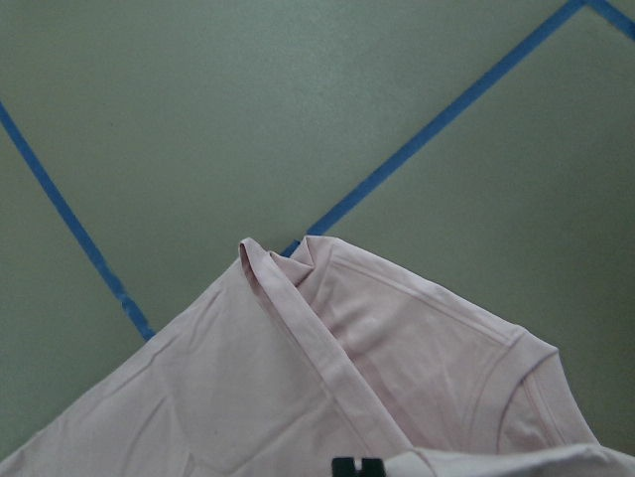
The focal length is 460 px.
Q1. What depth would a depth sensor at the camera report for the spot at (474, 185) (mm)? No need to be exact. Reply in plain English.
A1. It's 309mm away.

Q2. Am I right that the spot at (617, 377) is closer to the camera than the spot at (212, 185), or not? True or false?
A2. True

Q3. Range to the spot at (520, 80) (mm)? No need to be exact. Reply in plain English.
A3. 318mm from the camera.

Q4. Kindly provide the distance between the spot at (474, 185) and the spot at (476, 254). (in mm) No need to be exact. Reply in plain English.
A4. The distance is about 47mm.

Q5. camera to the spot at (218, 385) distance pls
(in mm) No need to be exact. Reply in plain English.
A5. That's 317mm.

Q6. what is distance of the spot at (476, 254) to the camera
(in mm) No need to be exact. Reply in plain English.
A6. Its depth is about 300mm.

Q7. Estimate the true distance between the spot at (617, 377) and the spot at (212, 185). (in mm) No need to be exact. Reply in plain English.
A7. I'd say 295mm.

